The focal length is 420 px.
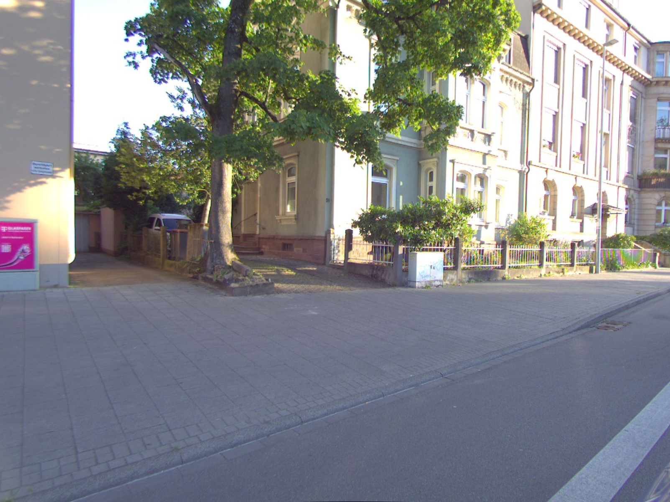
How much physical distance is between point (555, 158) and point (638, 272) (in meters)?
7.96

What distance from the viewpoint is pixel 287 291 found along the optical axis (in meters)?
9.59

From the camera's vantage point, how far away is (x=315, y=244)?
14734mm

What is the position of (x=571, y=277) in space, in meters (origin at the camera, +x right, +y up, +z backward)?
(8.92, -0.95, -15.25)

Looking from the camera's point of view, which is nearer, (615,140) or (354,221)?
(354,221)

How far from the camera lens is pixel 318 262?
14.3 m

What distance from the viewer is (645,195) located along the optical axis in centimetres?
3057

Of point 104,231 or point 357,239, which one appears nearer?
point 357,239

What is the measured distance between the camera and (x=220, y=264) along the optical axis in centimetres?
1015

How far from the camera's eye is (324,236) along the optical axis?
1426 cm

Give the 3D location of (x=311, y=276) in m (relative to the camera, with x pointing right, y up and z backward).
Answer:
(-0.66, -0.70, -11.80)

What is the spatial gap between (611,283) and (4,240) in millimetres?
16845

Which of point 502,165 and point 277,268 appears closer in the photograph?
point 277,268

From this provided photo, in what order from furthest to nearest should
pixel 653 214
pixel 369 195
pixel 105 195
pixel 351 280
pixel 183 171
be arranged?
pixel 653 214 > pixel 105 195 > pixel 369 195 > pixel 183 171 > pixel 351 280

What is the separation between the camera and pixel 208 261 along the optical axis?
10162 millimetres

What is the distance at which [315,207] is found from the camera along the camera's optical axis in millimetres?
14924

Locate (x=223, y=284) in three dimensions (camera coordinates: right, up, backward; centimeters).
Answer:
(-244, -71, -930)

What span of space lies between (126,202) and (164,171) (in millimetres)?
9848

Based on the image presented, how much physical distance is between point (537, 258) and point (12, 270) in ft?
55.0

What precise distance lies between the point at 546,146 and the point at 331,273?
1669cm

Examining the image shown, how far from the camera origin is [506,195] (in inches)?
808

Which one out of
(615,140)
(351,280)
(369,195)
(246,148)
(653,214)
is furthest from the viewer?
(653,214)

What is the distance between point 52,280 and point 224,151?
436 cm
